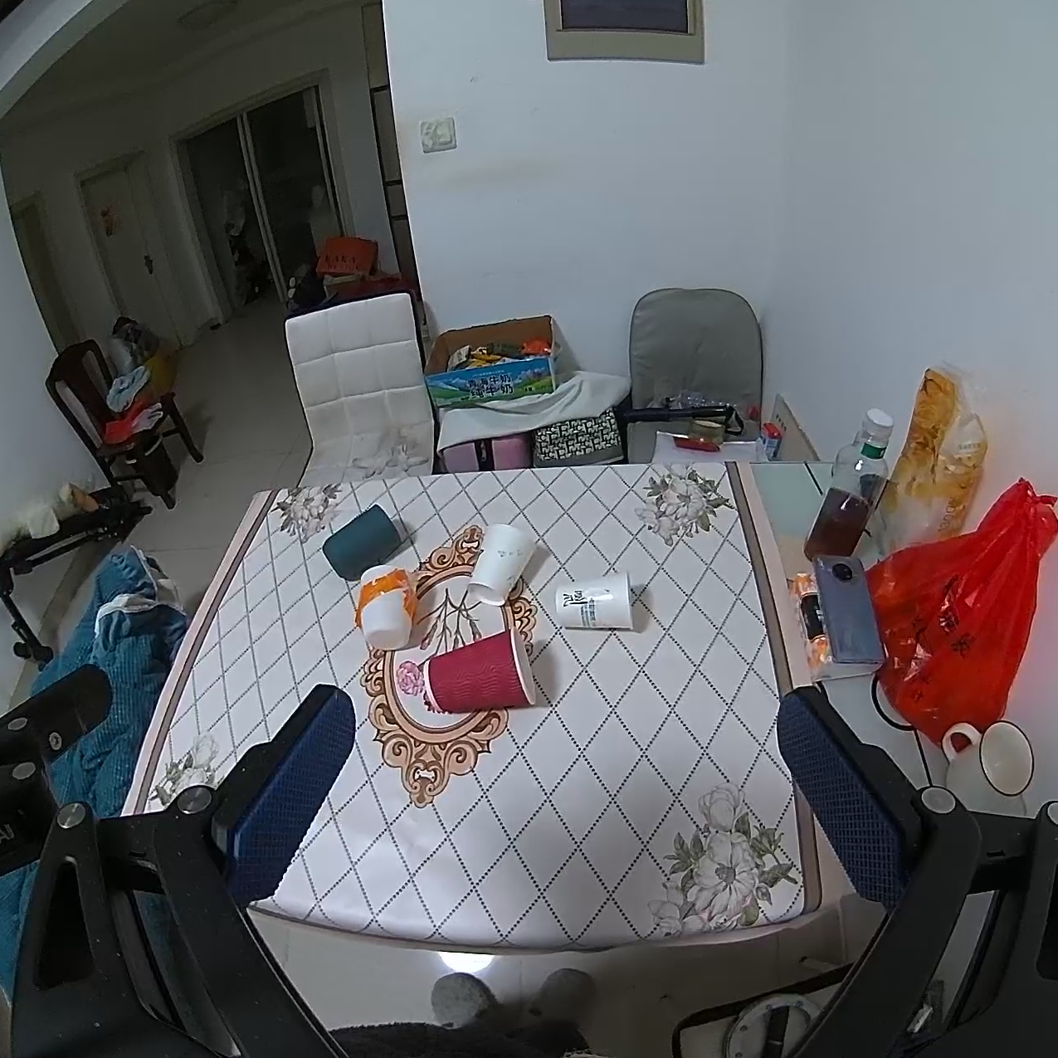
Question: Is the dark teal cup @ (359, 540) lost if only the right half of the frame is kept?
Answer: yes

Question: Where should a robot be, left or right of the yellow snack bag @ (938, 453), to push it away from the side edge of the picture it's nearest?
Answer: right

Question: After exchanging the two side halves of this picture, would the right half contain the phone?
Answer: no

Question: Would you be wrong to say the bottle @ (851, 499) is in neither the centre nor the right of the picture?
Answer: yes

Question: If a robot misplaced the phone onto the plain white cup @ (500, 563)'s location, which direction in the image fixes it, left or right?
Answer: right

